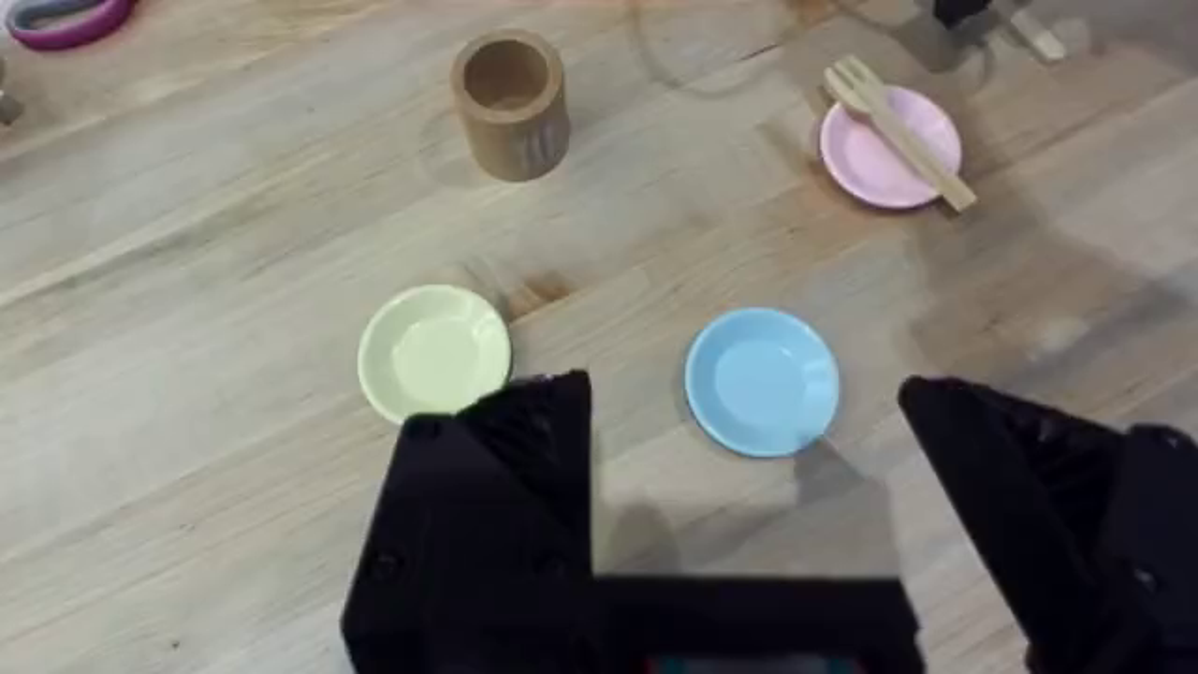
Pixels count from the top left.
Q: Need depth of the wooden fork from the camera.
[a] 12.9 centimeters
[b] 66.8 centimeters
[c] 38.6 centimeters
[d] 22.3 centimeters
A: [c] 38.6 centimeters
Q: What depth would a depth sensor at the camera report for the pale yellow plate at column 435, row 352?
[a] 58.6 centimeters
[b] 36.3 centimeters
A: [b] 36.3 centimeters
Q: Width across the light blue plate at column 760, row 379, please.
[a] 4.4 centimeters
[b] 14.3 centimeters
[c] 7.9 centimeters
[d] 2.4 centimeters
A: [c] 7.9 centimeters
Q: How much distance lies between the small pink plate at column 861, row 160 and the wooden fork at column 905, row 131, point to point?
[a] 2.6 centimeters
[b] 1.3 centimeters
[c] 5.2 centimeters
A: [a] 2.6 centimeters
